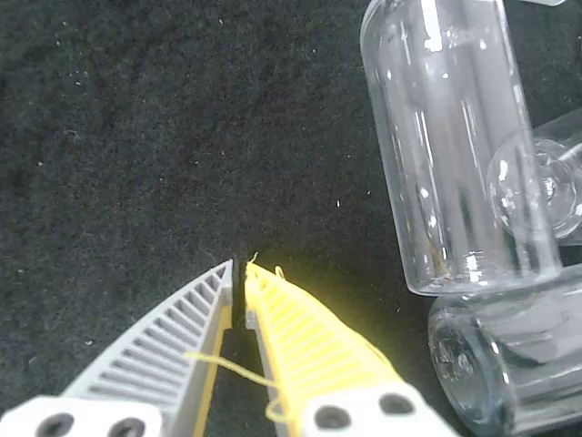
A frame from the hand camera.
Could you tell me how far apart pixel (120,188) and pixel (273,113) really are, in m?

Somewhere around 0.058 metres.

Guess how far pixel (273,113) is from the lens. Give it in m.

I'd say 0.145 metres.

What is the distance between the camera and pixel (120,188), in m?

It's about 0.140 metres away.

